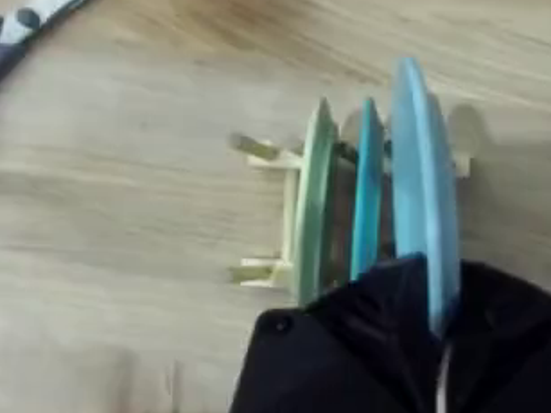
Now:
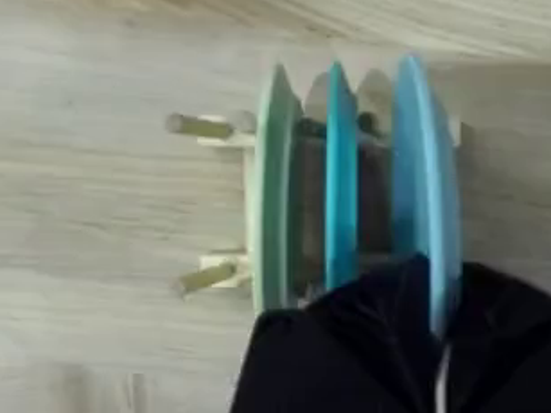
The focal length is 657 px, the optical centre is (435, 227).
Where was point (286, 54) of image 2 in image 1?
[327, 92]
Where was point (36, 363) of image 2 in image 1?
[92, 347]
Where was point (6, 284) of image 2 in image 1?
[73, 276]
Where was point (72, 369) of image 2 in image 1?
[123, 353]
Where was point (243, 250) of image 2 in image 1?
[279, 256]
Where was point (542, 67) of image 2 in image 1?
[542, 114]
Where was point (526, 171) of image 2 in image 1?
[525, 201]
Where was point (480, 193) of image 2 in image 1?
[484, 218]
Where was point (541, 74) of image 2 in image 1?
[540, 120]
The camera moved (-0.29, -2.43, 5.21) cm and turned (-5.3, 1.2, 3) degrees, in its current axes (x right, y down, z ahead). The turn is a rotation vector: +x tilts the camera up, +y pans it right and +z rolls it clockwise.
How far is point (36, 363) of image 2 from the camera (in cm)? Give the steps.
In image 1: (92, 347)
Lens distortion: small
With the camera's turn undone = (92, 347) rotated by (5.3, -1.2, -3) degrees = (84, 304)
Parallax in y = 304 - 363 = -59 px
Pixels from centre = 304 - 227 = 77 px
Depth = (focal length × move down - pixels from centre × move ahead) / parallax = (657 × (-2.43) - 77 × 5.21) / (-59) = (-1596.51 - 401.17) / (-59) = -1997.68 / (-59) = 33.9 cm
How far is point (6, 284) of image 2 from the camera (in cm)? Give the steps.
In image 1: (73, 276)
Lens distortion: small
With the camera's turn undone = (73, 276) rotated by (5.3, -1.2, -3) degrees = (58, 235)
Parallax in x = 58 - 6 = 52 px
Pixels from centre = 58 - 435 = -377 px
Depth = (focal length × move right - pixels from centre × move ahead) / parallax = (657 × (-0.29) - (-377) × 5.21) / 52 = (-190.53 - (-1964.17)) / 52 = 1773.64 / 52 = 34.1 cm
